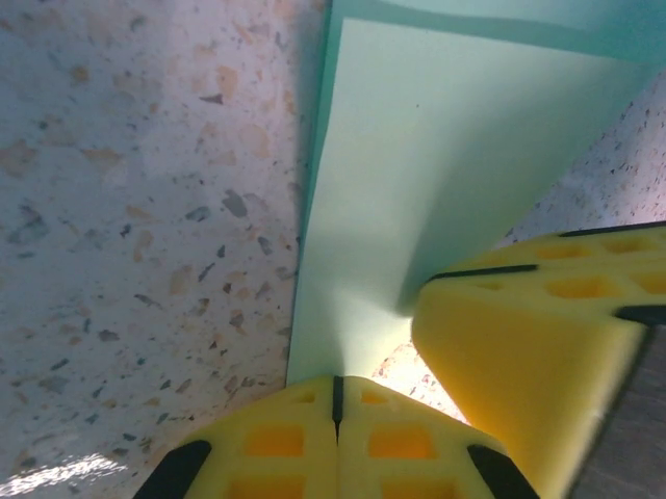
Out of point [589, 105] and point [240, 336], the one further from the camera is point [589, 105].
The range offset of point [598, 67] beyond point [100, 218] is 46 millimetres.
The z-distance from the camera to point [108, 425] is 67 millimetres.
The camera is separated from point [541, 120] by 97 millimetres.
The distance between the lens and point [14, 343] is 55 millimetres.
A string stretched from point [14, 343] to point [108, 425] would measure 22 millimetres.
